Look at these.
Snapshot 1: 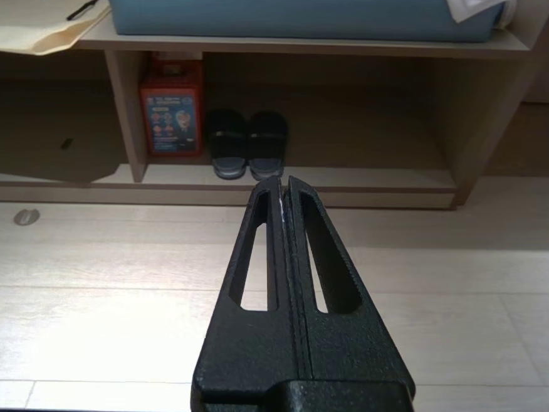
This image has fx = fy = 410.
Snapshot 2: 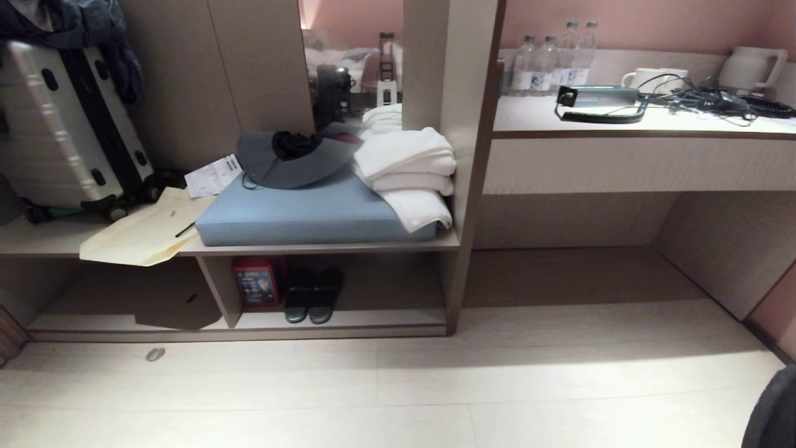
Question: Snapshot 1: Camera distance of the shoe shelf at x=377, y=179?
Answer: The depth is 1037mm.

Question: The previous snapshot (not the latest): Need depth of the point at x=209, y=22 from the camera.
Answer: Estimated at 736mm.

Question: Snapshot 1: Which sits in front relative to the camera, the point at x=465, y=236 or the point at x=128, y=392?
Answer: The point at x=128, y=392 sits closer.

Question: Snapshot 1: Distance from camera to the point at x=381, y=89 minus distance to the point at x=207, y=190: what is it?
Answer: Estimated 338mm.

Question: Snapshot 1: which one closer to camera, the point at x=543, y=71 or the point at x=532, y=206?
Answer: The closer one is the point at x=532, y=206.

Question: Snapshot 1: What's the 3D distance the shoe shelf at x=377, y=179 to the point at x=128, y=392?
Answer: Approximately 732mm.

